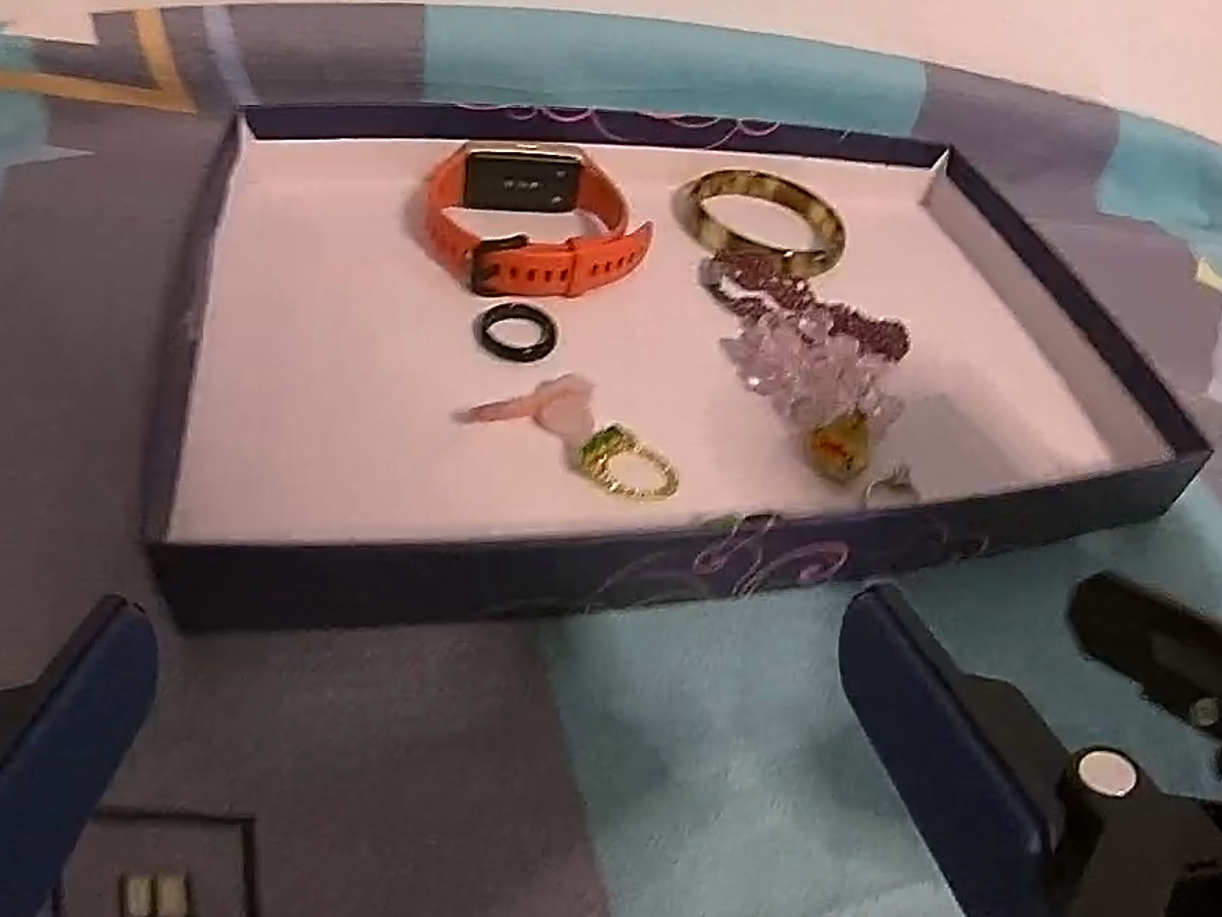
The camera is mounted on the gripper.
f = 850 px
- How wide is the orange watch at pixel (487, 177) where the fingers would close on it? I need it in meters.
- 0.07 meters
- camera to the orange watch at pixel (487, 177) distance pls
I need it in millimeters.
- 286 millimeters
